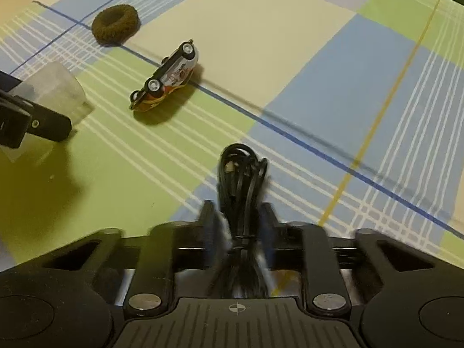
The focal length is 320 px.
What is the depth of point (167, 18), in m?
0.282
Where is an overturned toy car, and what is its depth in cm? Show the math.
Position in the image: (166, 82)
Edge pixels: (156, 69), (176, 89)
Apparent size = sqrt((176 - 156)^2 + (89 - 69)^2) = 28 px
Real size ≈ 1.9 cm
Depth = focal length * real size / apparent size = 320 * 1.9 / 28 = 21.7 cm
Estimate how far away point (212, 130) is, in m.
0.206
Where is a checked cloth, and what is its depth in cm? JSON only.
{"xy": [322, 55], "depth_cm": 25.1}
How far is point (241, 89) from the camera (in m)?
0.227
